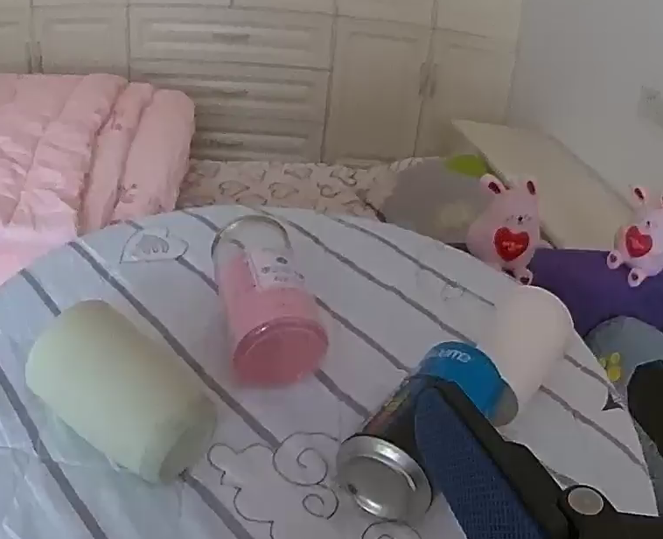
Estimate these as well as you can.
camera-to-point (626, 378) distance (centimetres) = 77
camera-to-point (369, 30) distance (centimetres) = 190
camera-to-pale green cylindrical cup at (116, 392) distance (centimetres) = 27
